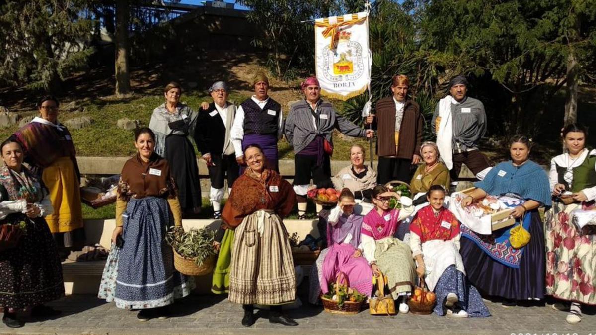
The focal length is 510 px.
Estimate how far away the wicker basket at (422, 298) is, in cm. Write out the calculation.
Endpoints: (422, 277), (422, 314)
Actual size ≈ 31.9 cm
Apparent size = 314 − 277 = 37 px
Depth = focal length × actual size / apparent size = 510 × 31.9 / 37 = 439.7 cm
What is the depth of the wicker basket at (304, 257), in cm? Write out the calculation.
Endpoints: (292, 254), (320, 253)
Actual size ≈ 27.3 cm
Apparent size = √((320 − 292)² + (254 − 253)²) = 28 px
Depth = focal length × actual size / apparent size = 510 × 27.3 / 28 = 497.2 cm
